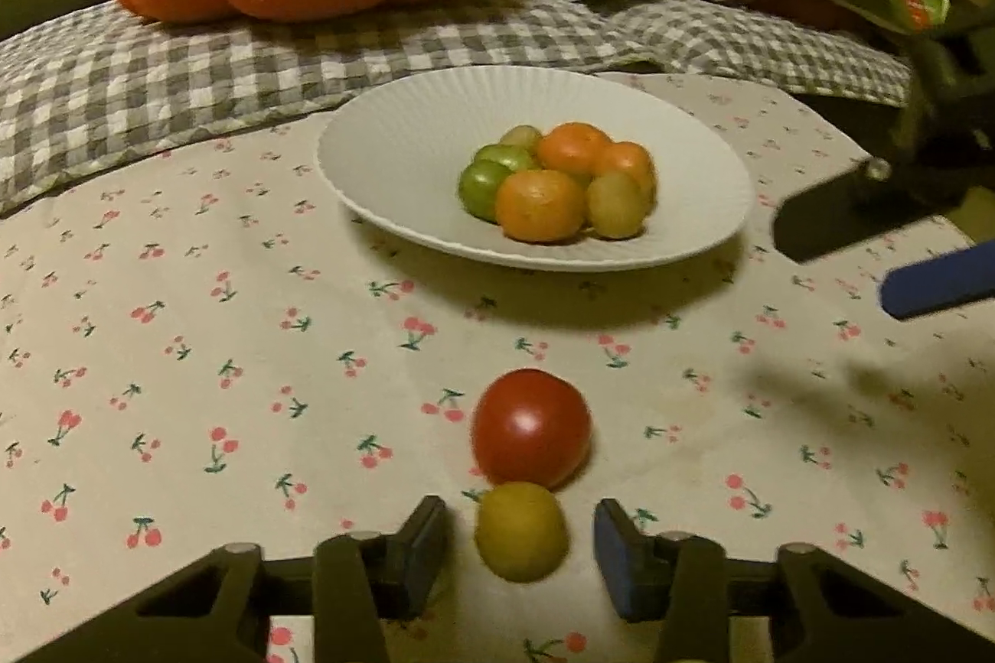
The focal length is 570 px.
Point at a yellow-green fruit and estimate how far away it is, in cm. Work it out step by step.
Location: (522, 531)
Endpoints: (476, 543), (566, 521)
Size in pixels = sqrt((566 - 476)^2 + (543 - 521)^2) = 93 px
Real size ≈ 2.5 cm
Depth = focal length * real size / size in pixels = 570 * 2.5 / 93 = 15.3 cm
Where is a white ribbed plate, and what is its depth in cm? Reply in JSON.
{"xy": [392, 154], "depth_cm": 26.9}
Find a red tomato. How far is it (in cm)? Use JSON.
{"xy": [530, 426], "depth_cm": 16.3}
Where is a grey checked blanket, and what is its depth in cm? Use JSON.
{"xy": [107, 90], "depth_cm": 27.5}
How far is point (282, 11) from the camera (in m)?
0.303
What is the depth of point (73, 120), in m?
0.264
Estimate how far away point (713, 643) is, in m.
0.067
